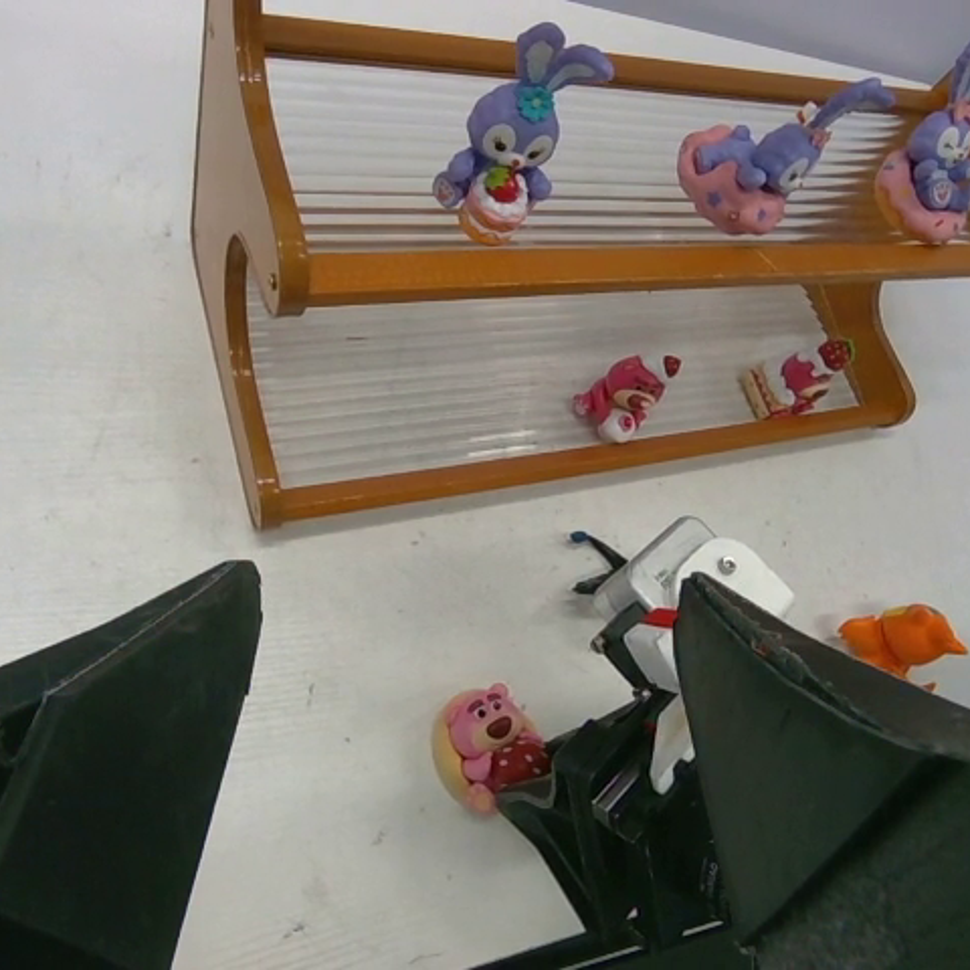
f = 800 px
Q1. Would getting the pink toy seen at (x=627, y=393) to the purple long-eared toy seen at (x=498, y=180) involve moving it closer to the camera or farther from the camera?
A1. closer

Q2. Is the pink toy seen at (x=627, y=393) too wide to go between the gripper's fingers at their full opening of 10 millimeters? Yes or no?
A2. yes

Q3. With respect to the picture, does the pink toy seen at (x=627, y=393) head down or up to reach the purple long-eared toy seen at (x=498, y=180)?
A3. up

